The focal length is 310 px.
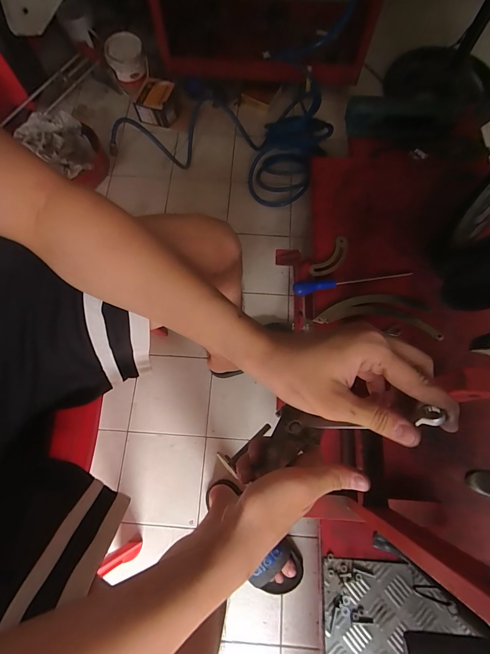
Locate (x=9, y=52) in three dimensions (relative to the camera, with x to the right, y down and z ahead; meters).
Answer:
(-0.663, -0.770, 0.859)

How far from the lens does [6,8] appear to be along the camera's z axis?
76.0 cm

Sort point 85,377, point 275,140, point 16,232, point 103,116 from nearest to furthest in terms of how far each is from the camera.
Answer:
point 16,232 → point 85,377 → point 275,140 → point 103,116

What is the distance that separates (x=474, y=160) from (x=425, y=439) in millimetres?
665

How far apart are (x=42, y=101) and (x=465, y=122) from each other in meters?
1.22

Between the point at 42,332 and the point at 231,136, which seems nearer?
the point at 42,332

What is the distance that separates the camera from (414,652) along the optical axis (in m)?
0.31

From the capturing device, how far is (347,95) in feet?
3.21

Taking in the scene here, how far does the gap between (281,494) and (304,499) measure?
0.71 inches

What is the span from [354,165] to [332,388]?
0.74 m

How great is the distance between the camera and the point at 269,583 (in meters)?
0.64

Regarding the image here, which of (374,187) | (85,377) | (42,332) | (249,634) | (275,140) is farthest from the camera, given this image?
(275,140)

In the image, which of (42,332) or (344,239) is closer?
(42,332)

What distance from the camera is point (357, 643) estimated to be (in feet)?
1.60

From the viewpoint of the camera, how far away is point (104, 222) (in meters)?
0.27

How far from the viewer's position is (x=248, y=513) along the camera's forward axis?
224 mm

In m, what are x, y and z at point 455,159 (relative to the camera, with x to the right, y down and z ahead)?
(0.507, -0.402, 0.734)

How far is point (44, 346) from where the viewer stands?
13.31 inches

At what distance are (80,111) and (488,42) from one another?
1.39m

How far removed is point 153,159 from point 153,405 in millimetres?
812

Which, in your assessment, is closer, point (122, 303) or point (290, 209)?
point (122, 303)

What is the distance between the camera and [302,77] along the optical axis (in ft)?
3.04

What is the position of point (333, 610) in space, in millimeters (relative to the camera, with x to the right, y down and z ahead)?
(145, 466, 502)
